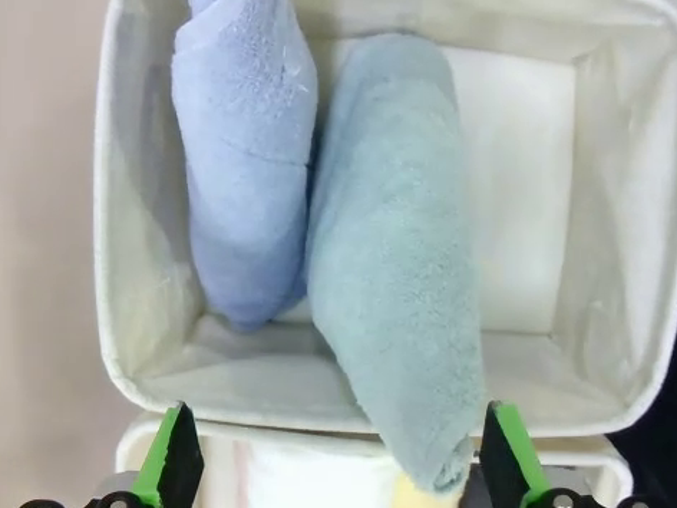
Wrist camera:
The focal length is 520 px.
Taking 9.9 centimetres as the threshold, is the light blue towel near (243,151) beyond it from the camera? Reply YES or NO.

YES

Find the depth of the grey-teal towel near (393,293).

around 21.3 centimetres

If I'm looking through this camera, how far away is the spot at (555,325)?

around 35.3 centimetres

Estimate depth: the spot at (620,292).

around 26.9 centimetres

